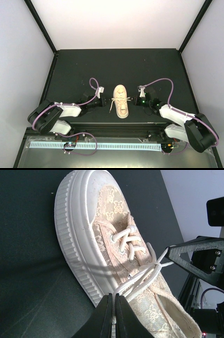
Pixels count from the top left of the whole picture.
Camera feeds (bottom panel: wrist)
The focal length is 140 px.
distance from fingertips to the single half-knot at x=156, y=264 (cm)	6.7
